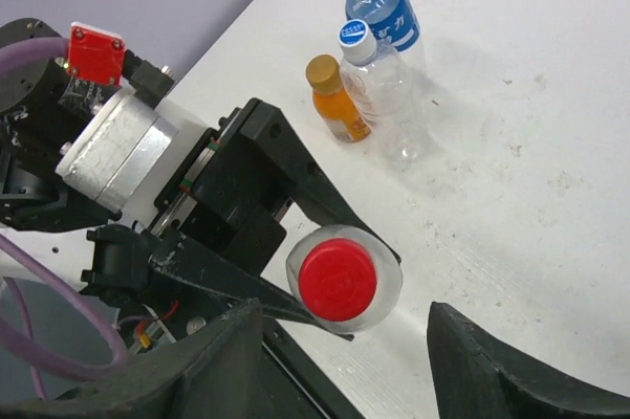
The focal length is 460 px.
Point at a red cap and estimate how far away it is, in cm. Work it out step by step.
Location: (338, 272)
Endpoints: (309, 309), (367, 251)
Size in pixels = √((367 - 309)² + (309 - 251)²) = 82 px
True size ≈ 3.3 cm
Depth = focal length · true size / size in pixels = 460 · 3.3 / 82 = 18.5 cm
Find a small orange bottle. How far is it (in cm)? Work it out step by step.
Location: (334, 107)
Endpoints: (314, 59), (353, 142)
Size in pixels = √((353 - 314)² + (142 - 59)²) = 92 px
True size ≈ 11.8 cm
Depth = focal length · true size / size in pixels = 460 · 11.8 / 92 = 59.0 cm
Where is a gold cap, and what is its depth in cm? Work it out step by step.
Location: (323, 68)
Endpoints: (319, 56), (326, 92)
Size in pixels = √((326 - 319)² + (92 - 56)²) = 37 px
True size ≈ 4.3 cm
Depth = focal length · true size / size in pixels = 460 · 4.3 / 37 = 53.5 cm
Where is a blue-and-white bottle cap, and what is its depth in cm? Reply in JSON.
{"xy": [356, 39], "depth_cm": 40.1}
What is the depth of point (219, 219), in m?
0.251
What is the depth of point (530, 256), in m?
0.503
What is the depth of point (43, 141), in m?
0.234
